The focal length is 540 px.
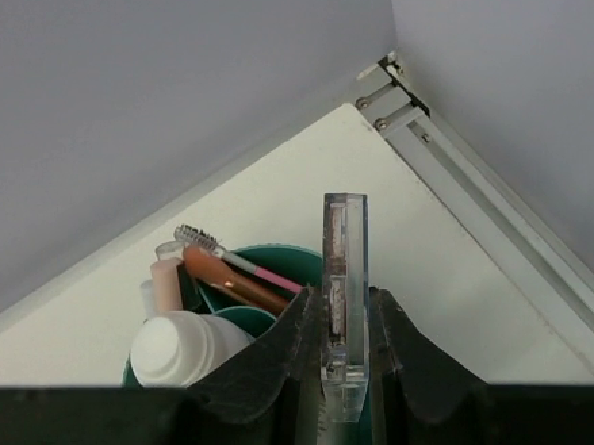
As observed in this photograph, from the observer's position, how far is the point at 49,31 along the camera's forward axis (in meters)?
0.332

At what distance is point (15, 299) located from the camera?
0.466 m

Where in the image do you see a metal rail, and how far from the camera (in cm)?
[498, 215], 39.2 cm

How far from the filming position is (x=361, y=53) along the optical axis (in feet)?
1.521

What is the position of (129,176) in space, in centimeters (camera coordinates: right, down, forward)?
(-13.4, -3.7, 44.2)

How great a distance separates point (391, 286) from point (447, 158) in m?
0.125

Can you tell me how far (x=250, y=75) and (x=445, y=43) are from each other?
0.152 metres

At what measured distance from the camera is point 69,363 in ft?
1.367

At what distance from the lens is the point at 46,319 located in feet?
1.445

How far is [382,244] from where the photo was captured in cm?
38.6

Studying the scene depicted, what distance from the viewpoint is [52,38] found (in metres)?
0.336

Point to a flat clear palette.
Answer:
[345,236]

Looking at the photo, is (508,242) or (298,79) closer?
(508,242)

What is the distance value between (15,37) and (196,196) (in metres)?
0.181

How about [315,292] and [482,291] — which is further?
[482,291]

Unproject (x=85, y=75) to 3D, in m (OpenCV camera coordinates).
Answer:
(-0.138, -0.097, 0.363)

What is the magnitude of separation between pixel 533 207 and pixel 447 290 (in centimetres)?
10.4

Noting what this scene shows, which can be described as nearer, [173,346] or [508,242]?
[173,346]

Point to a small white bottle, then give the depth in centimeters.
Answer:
[180, 352], 19.8 centimeters

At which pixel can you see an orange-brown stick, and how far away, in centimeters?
(234, 284), 29.6 centimeters

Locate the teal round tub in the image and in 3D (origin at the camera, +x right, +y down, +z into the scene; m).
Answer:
(284, 259), at (-0.006, 0.021, 0.308)

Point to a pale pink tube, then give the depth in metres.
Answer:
[167,287], 0.276 metres

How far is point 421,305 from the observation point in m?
0.358
